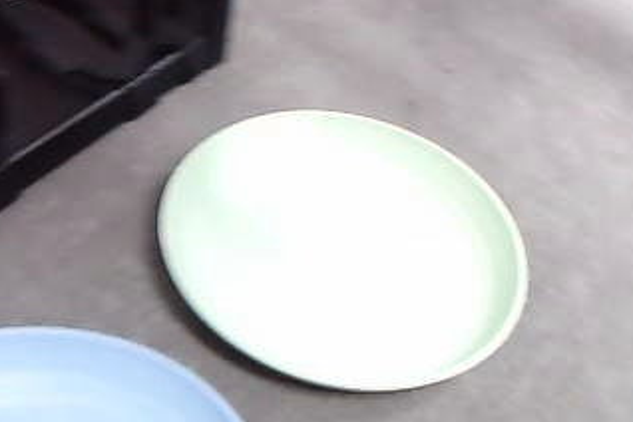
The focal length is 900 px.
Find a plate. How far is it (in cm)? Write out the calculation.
Location: (339, 245)
Edges: (164, 191), (521, 310)
Size in the image = √((521 − 164)² + (310 − 191)²) = 376 px
True size ≈ 20.5 cm
Distance = focal length × true size / size in the image = 900 × 20.5 / 376 = 49.1 cm
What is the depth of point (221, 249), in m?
0.49
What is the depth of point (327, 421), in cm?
44.0
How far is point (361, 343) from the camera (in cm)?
47.3
